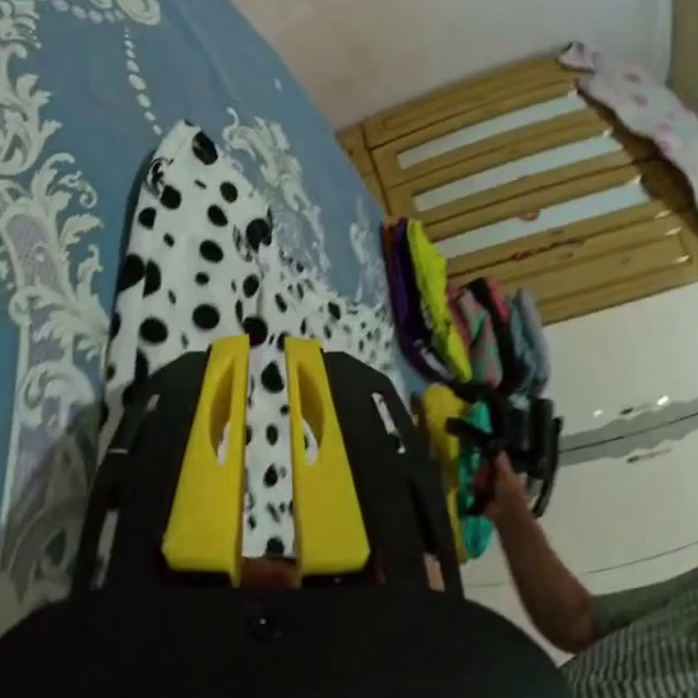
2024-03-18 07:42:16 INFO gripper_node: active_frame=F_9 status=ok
### Hey, which is nearer the camera, the point at [42, 562] or the point at [337, 50]?
That's the point at [42, 562].

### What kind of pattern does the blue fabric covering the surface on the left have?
It has a pale, ornate pattern of scrolls and leaves.

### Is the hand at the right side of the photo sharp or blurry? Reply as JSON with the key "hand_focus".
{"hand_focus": "blurry"}

### distance from camera to the point at [119, 125], in cm?
I'd say 22 cm.

### What's the camera's distance to the spot at [200, 267], in cm?
Its depth is about 26 cm.

### Nearer to camera: the point at [115, 193], or the point at [27, 541]?
The closer one is the point at [27, 541].

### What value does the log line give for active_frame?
F_9

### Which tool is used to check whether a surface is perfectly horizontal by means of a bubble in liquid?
A spirit level

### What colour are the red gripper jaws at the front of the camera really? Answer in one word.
Yellow

